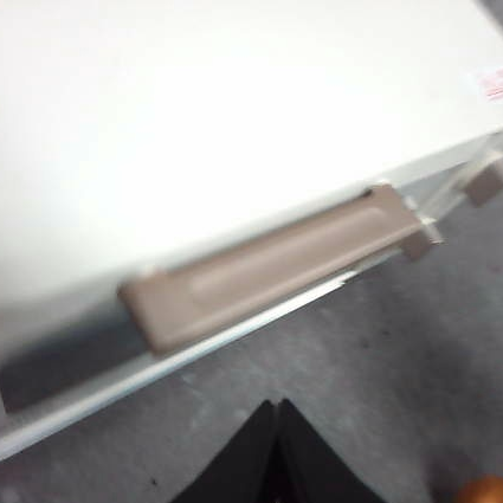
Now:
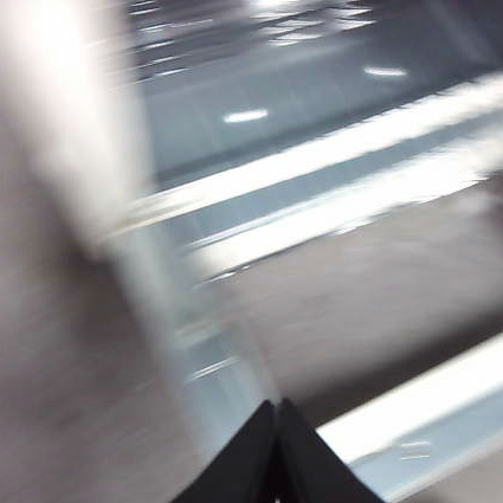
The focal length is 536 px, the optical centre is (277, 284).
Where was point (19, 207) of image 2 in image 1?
out of view
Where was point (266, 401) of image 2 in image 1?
on the gripper
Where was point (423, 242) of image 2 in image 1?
hidden
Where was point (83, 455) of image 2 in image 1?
out of view
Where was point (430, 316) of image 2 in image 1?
hidden
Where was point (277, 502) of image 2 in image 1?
on the gripper
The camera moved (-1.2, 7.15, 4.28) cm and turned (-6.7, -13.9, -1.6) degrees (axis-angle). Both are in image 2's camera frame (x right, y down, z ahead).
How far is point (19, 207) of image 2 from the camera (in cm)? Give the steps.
In image 1: out of view, so can't triangulate
Estimated depth ≈ 31.2 cm
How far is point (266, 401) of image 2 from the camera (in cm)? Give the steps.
In image 1: it moves with the camera, so can't triangulate
Estimated depth ≈ 12.0 cm
